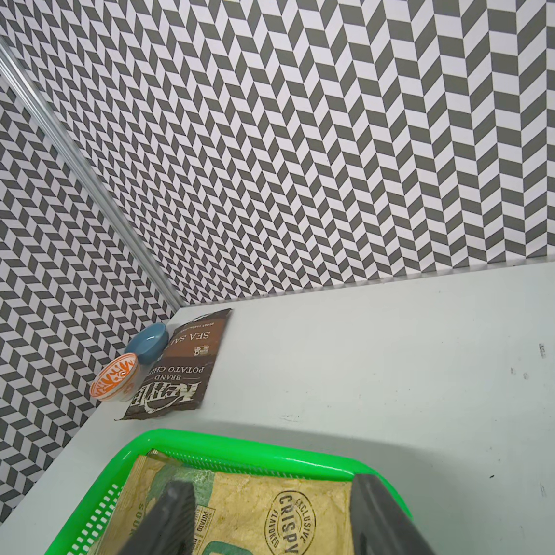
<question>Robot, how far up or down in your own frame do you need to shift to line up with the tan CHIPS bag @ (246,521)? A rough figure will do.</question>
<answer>down by 19 centimetres</answer>
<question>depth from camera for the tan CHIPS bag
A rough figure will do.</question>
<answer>27 centimetres</answer>
